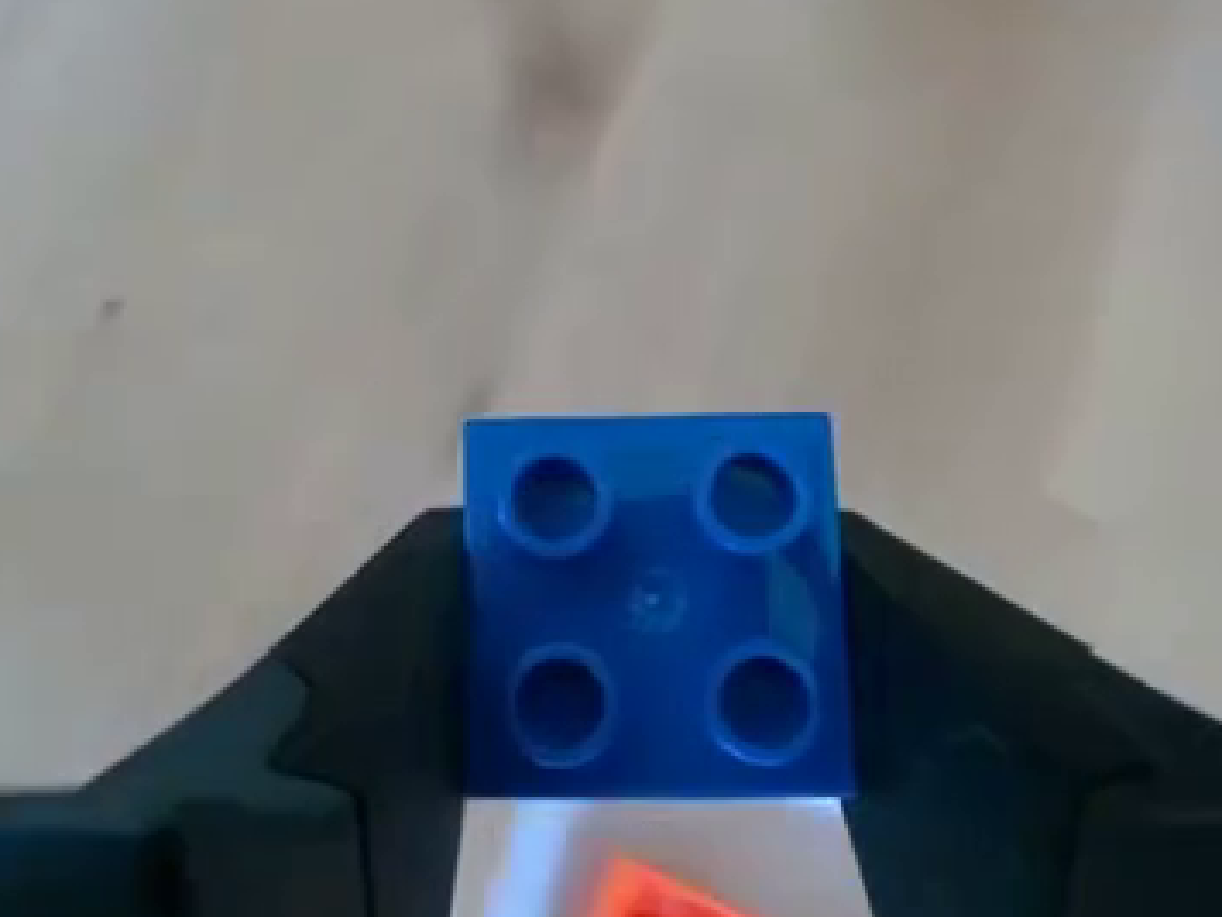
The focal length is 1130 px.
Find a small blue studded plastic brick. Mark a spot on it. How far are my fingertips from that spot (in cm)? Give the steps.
Where the fingertips would meet: at (623, 589), depth ≈ 10.9 cm
Small blue studded plastic brick: at (653, 520), depth ≈ 9.8 cm
Ahead = object depth − fingertip depth = 9.8 − 10.9 = -1.1 cm
Right of the fingertips ≈ 0.2 cm
Down from the fingertips ≈ -0.8 cm
Distance = √(ahead² + right² + down²) = √((-1.1)² + 0.2² + (-0.8)²) = 1.4 cm
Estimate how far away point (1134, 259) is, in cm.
30.6
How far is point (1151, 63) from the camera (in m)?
0.319
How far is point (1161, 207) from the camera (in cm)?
31.1
